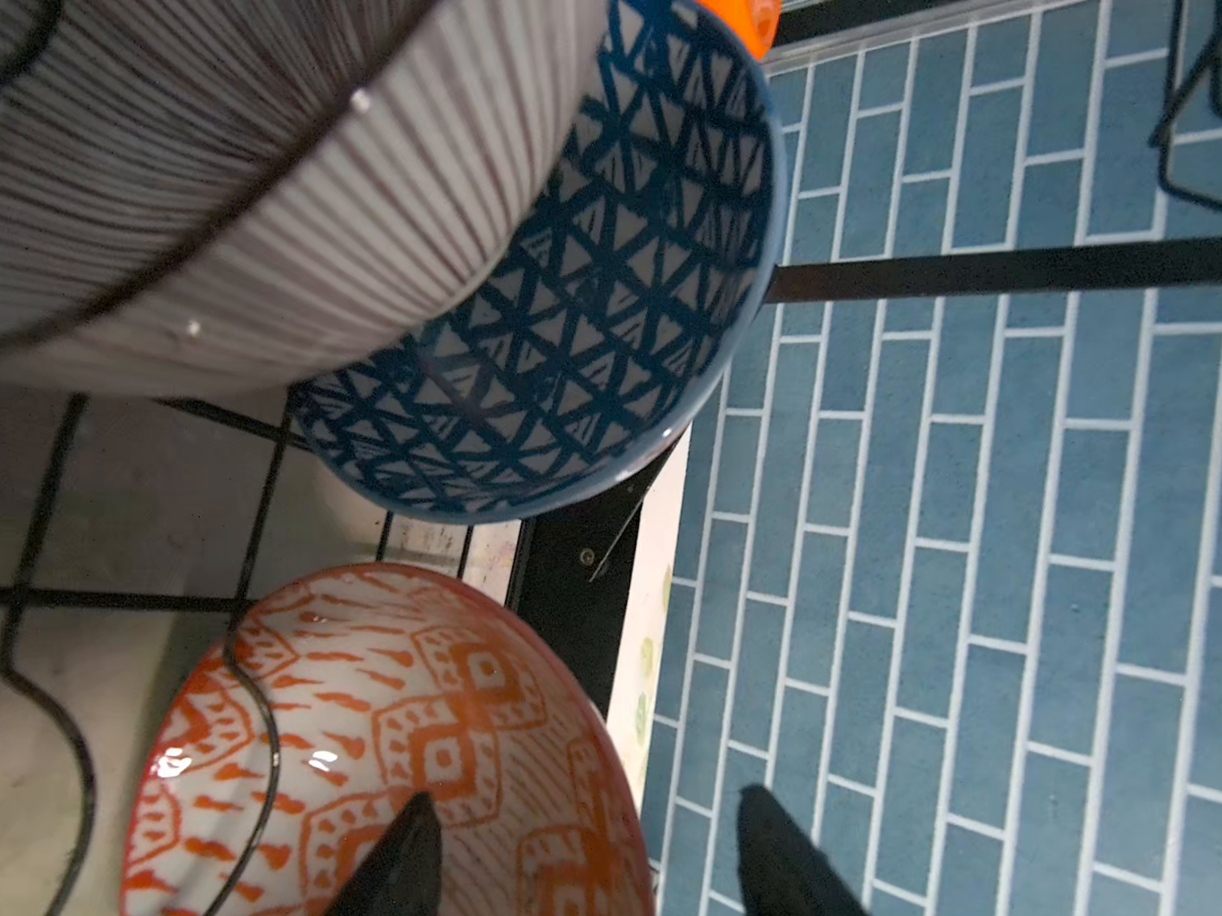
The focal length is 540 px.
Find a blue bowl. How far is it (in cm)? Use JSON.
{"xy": [574, 335], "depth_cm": 15.7}
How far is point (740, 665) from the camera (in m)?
0.484
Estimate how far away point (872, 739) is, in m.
0.429
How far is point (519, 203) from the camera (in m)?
0.065
